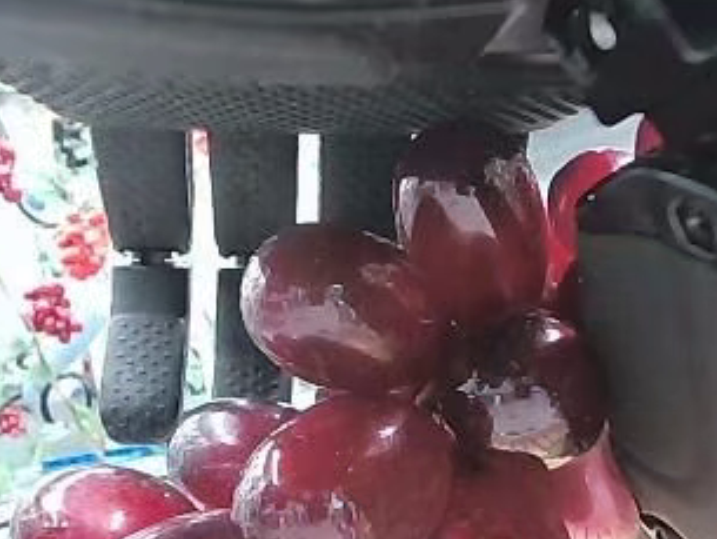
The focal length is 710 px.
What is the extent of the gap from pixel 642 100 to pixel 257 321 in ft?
0.160

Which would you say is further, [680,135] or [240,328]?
[240,328]

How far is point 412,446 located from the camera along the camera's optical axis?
0.082 m

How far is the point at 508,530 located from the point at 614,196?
39 millimetres

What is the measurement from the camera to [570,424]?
8.4 cm

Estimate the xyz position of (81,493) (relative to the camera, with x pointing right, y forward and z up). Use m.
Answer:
(-0.037, 0.090, -0.030)

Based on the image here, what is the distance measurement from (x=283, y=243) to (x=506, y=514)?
4.3 centimetres

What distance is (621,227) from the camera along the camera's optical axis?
0.073 metres

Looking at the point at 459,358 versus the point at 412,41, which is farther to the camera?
the point at 459,358

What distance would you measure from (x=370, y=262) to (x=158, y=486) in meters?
0.042

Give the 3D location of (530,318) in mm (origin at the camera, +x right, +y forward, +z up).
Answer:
(21, 90, -6)

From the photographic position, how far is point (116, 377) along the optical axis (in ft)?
0.421

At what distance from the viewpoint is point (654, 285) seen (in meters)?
0.071

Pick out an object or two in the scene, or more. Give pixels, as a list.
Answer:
- grapes (306, 530)

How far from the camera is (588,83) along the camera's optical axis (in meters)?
0.068

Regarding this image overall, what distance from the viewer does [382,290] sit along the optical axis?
0.088 metres

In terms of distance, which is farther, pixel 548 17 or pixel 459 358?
pixel 459 358

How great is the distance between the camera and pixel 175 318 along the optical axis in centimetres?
13.5
